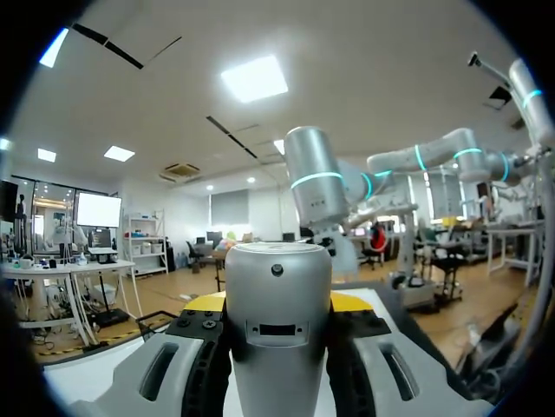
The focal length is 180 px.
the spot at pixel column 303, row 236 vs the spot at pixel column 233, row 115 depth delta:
294cm
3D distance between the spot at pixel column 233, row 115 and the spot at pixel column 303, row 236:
380cm
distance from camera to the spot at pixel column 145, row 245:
358cm
